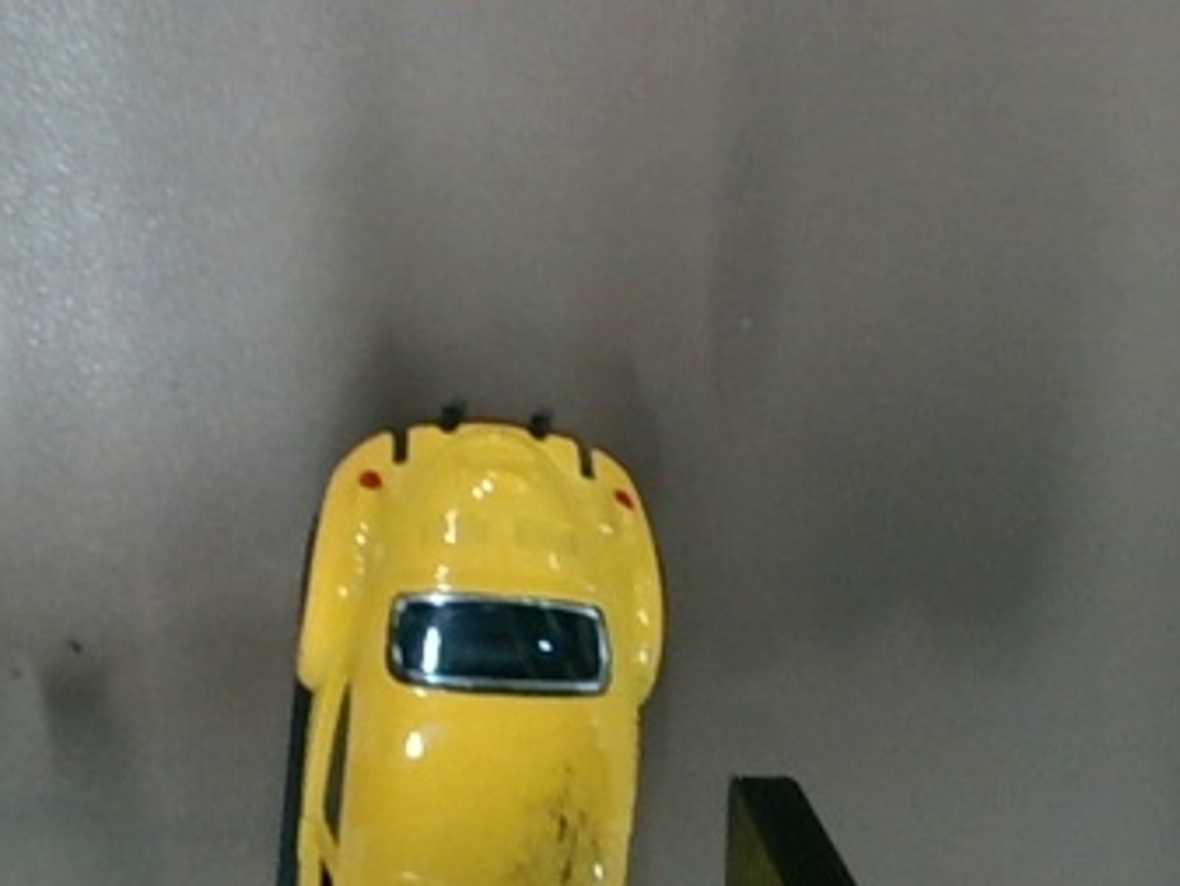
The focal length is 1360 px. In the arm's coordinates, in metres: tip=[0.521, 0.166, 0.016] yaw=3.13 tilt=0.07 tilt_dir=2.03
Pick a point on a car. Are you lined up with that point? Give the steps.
Car: pixel (477, 835)
Spot straight below the gripper: (328, 804)
Offset right in the picture: about 0.017 m
Offset up in the picture: about 0.005 m (measured parallel to the ground, though from here the point appears below the landing spot)
Picture right, in the arm's axes = (cos(yaw), sin(yaw)) = (cos(3.13), sin(3.13)) = (-1.000, 0.012)
Picture up, in the arm's axes = (-sin(yaw), cos(yaw)) = (-0.012, -1.000)
Move = offset right * picture right + offset up * picture up = 0.017 * (-1.000, 0.012) + 0.005 * (-0.012, -1.000) = (-0.017, -0.005) m
New position = tip + move = (0.521, 0.166) + (-0.017, -0.005) = (0.504, 0.161) m
Length of the move = sqrt((-0.017)^2 + (-0.005)^2) = 0.018 m
Lined up (within 0.02 m)? 0.018 < 0.02, so yes
